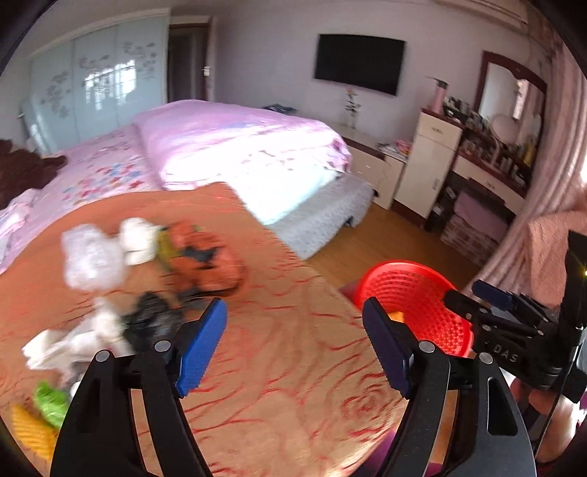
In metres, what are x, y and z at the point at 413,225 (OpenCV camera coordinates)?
(0.859, -0.137, 1.459)

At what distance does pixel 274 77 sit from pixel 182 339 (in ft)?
9.89

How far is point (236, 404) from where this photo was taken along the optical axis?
0.459 feet

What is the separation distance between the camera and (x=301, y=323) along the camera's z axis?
0.674ft

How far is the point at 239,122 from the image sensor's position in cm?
84.3

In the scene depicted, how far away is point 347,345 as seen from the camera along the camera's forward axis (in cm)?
19.1

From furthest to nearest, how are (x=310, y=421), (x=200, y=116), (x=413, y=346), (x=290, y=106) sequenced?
(x=290, y=106)
(x=200, y=116)
(x=310, y=421)
(x=413, y=346)

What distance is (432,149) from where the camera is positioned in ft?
3.69

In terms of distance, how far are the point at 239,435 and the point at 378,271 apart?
0.30 meters

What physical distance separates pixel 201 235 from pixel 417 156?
4.811 ft

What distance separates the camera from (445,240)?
133.6 cm

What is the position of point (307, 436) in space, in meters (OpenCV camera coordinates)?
(0.011, 0.146, 0.125)

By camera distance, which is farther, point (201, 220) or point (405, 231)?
point (405, 231)

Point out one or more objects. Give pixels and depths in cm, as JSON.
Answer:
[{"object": "cloth", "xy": [294, 404], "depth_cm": 14.6}]

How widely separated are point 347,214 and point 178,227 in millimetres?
1046

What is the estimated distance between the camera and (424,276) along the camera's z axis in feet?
1.15

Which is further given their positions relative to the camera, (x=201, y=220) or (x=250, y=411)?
(x=201, y=220)

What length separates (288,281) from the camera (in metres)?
0.24
